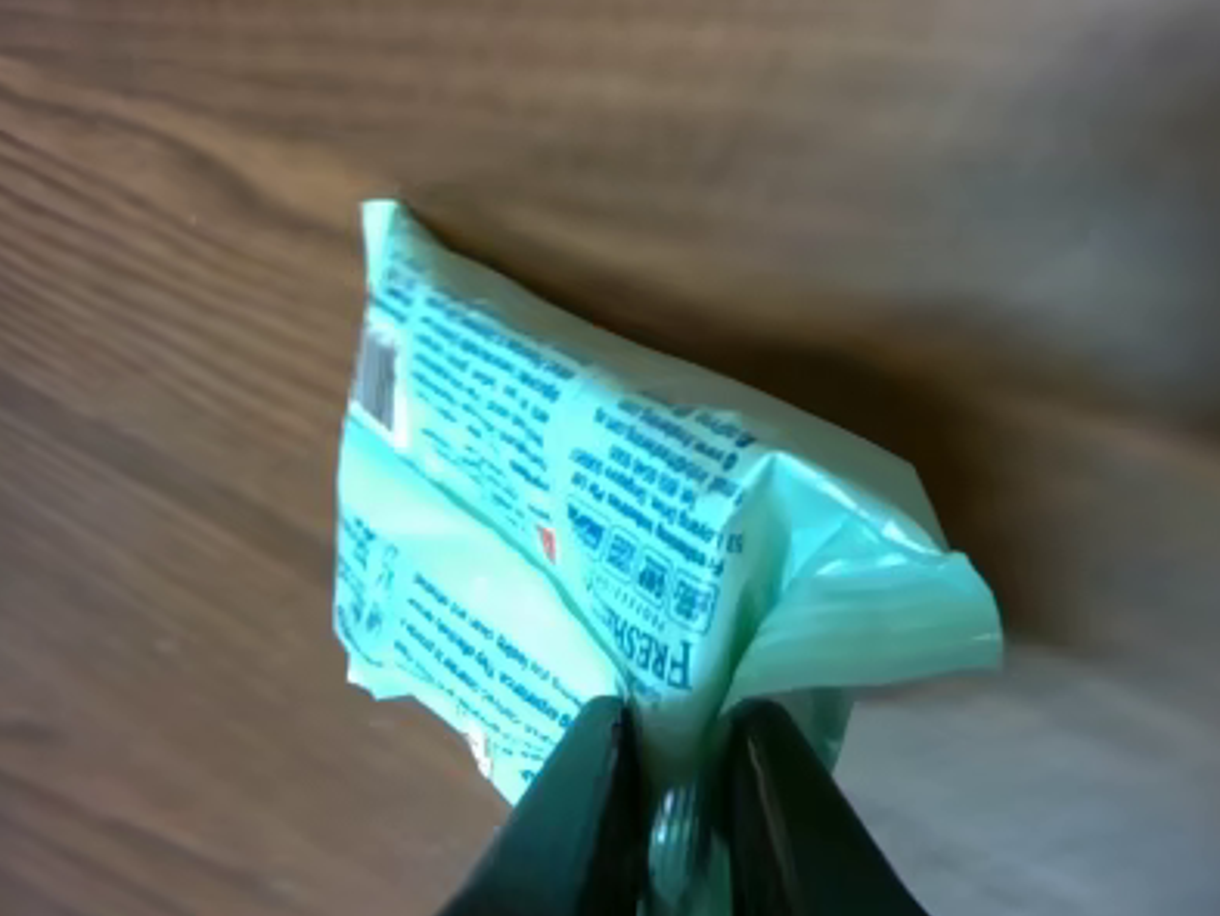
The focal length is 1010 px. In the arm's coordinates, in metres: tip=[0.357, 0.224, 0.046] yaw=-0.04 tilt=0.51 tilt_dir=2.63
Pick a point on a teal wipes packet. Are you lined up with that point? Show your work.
Teal wipes packet: pixel (625, 532)
Spot straight below the gripper: (681, 756)
Error right in the picture ≈ -0.015 m
Error up in the picture ≈ 0.014 m
Picture right, in the arm's axes = (cos(yaw), sin(yaw)) = (cos(-0.04), sin(-0.04)) = (0.999, -0.040)
Picture up, in the arm's axes = (-sin(yaw), cos(yaw)) = (0.040, 0.999)
Move = error right × picture right + error up × picture up = -0.015 × (0.999, -0.040) + 0.014 × (0.040, 0.999) = (-0.014, 0.015) m
New position = tip + move = (0.357, 0.224) + (-0.014, 0.015) = (0.343, 0.239) m
Distance to move = √((-0.014)² + 0.015²) = 0.021 m
Lined up (within 0.02 m)? 0.021 ≥ 0.02, so no
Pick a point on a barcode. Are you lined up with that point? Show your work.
Barcode: pixel (377, 349)
Spot straight below the gripper: (681, 756)
Error right in the picture ≈ -0.073 m
Error up in the picture ≈ 0.027 m
Picture right, in the arm's axes = (cos(yaw), sin(yaw)) = (cos(-0.04), sin(-0.04)) = (0.999, -0.040)
Picture up, in the arm's axes = (-sin(yaw), cos(yaw)) = (0.040, 0.999)
Move = error right × picture right + error up × picture up = -0.073 × (0.999, -0.040) + 0.027 × (0.040, 0.999) = (-0.072, 0.030) m
New position = tip + move = (0.357, 0.224) + (-0.072, 0.030) = (0.285, 0.254) m
Distance to move = √((-0.072)² + 0.030²) = 0.078 m
Lined up (within 0.02 m)? 0.078 ≥ 0.02, so no
